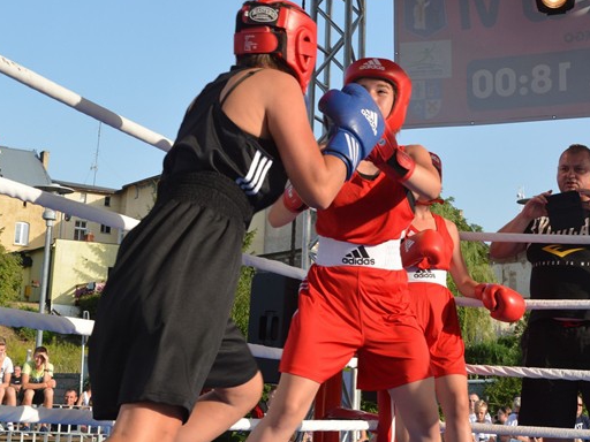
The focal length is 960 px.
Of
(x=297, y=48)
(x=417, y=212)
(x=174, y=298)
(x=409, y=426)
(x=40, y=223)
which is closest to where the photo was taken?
(x=174, y=298)

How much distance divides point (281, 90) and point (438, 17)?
18.0 feet

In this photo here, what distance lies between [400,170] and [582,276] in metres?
1.52

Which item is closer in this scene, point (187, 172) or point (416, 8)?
point (187, 172)

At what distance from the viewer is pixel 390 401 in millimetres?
4394

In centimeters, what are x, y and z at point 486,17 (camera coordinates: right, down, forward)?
(143, -152, 720)

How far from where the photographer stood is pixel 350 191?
329cm

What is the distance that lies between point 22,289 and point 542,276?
42.8 metres

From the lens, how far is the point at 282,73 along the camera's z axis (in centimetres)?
217

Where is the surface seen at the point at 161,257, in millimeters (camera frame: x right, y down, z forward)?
(-261, 71, 1884)

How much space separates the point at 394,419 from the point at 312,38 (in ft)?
7.85

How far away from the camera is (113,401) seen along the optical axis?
1.87 metres

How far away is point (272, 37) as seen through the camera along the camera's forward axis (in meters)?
2.25

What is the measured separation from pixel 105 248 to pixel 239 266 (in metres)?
38.7

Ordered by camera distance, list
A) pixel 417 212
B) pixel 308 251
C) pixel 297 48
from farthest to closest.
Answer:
pixel 308 251
pixel 417 212
pixel 297 48

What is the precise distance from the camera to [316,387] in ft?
9.92

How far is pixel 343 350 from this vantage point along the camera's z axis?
10.2 ft

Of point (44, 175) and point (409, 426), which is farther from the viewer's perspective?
point (44, 175)

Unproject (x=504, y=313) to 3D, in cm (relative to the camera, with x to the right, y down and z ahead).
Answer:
(78, 34, 365)

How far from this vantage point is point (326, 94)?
94.2 inches

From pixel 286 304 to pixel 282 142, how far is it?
3.53 meters

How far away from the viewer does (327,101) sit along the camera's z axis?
2316mm

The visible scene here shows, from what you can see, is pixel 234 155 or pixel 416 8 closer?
pixel 234 155
